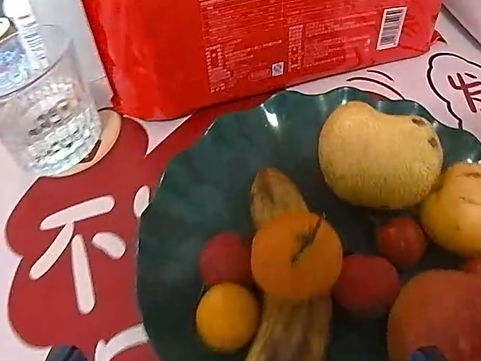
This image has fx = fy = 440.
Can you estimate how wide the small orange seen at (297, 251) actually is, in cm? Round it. About 4 cm
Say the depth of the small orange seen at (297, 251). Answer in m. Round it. About 0.17 m
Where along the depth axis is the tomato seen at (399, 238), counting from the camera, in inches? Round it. About 9 in
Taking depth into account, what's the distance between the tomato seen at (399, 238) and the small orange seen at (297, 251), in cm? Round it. About 8 cm
